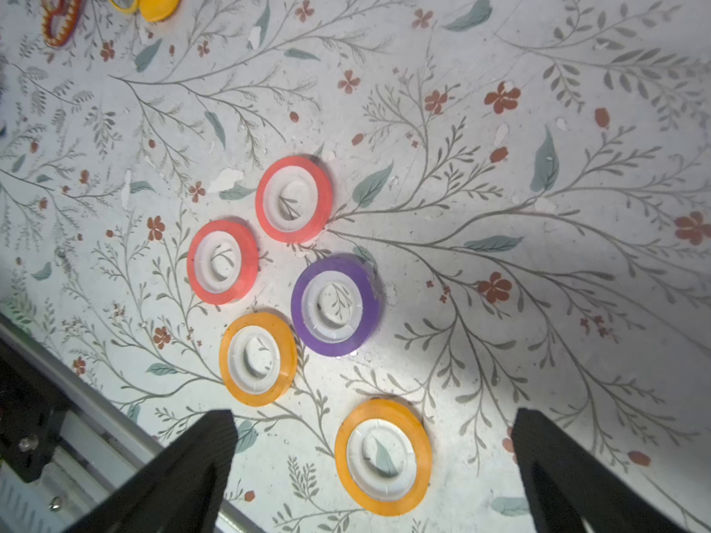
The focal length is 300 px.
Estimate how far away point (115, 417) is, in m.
0.238
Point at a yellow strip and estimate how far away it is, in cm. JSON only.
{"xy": [381, 409], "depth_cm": 17.2}
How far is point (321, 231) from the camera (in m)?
0.194
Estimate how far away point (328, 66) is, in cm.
20.2
